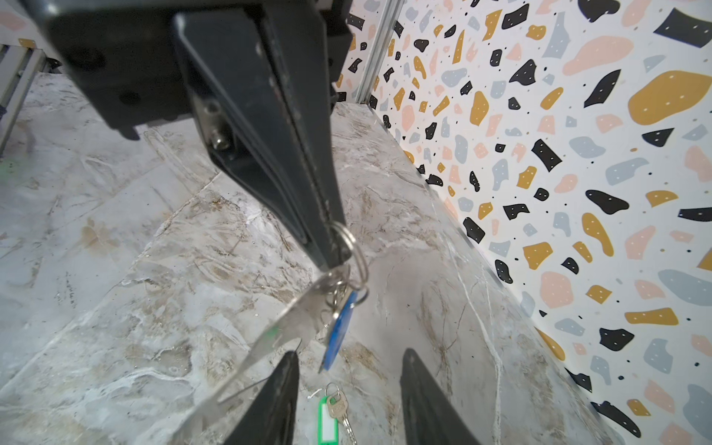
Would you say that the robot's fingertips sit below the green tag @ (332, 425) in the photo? No
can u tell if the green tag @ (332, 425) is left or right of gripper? Left
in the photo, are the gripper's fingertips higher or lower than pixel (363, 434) Higher
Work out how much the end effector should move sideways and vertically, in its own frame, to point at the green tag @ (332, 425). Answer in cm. Left 1.7 centimeters and down 22.1 centimeters
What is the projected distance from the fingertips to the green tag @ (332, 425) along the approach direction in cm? Approx. 8.7 centimeters
